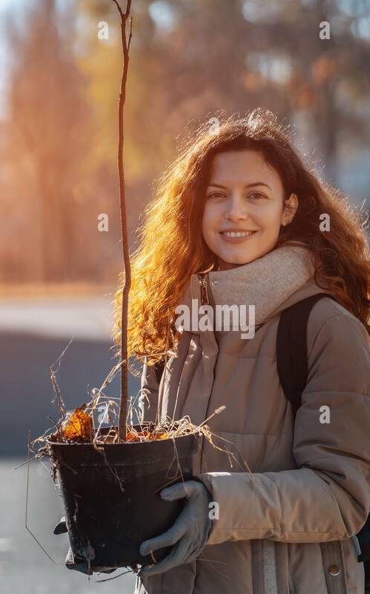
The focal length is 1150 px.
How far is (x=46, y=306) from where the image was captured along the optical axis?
36.5m

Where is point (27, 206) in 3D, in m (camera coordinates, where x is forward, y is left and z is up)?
(61.20, 8.27, 4.75)

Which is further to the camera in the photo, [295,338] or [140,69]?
[140,69]

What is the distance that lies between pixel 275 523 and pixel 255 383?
0.36m

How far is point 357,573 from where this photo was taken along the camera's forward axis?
109 inches

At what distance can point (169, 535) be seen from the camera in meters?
2.45

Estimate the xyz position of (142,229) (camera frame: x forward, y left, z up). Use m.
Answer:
(3.61, 0.13, 0.21)

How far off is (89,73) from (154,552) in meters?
34.0

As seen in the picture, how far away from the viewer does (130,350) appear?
313cm

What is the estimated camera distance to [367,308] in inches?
116

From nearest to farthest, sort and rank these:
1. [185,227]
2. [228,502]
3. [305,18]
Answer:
[228,502]
[185,227]
[305,18]

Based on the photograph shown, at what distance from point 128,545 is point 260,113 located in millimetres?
1333

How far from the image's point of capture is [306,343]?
2.69 m

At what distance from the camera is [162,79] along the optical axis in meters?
32.5

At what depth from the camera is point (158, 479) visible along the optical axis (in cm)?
249

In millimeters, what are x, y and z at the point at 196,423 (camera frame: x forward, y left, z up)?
(2721, -26, -300)

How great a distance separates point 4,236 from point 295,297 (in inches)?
2564

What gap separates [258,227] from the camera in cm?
293

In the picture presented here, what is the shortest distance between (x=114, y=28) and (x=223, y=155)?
90.4 ft

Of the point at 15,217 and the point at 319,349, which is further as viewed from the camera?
the point at 15,217

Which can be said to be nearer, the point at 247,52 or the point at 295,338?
the point at 295,338

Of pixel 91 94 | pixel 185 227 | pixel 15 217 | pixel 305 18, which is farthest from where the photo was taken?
pixel 15 217

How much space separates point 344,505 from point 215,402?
1.31 feet
